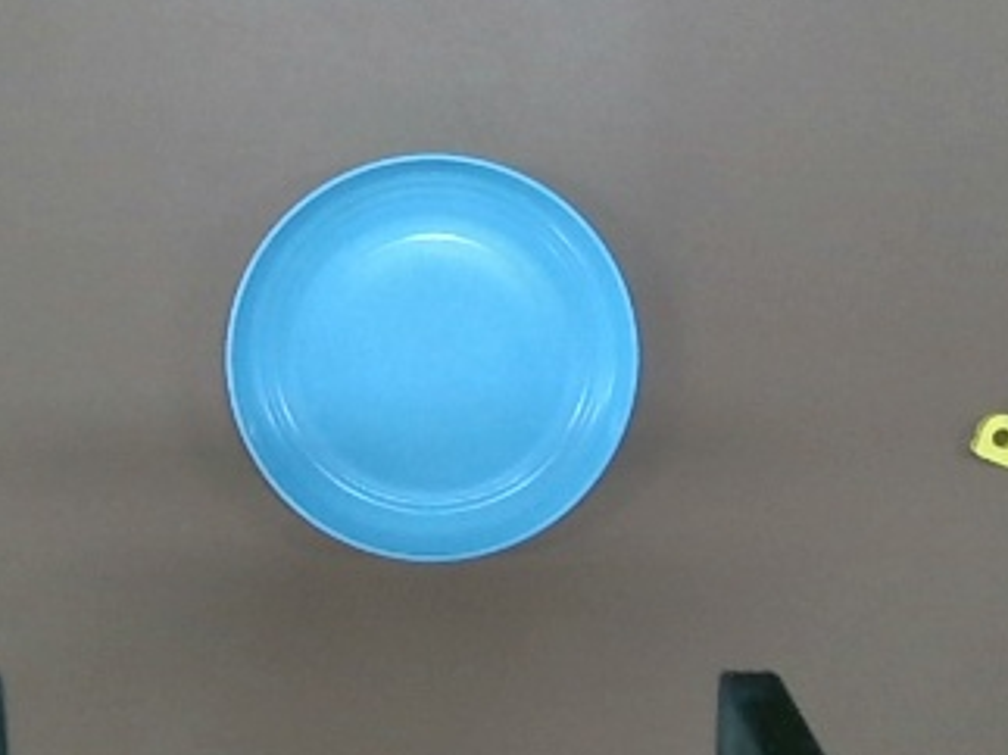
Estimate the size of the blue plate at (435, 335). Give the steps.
True size ~ 19.6 cm
Edges: (229, 358), (638, 358)
Size in pixels = 638 - 229 = 409 px
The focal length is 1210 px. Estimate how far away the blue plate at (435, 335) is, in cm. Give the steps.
Distance from the camera = focal length * true size / size in pixels = 1210 * 19.6 / 409 = 58.0 cm
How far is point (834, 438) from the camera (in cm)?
61.2
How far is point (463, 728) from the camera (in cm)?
61.7
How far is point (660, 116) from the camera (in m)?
0.600
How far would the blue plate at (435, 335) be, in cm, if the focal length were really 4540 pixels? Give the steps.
Distance from the camera = focal length * true size / size in pixels = 4540 * 19.6 / 409 = 217.6 cm
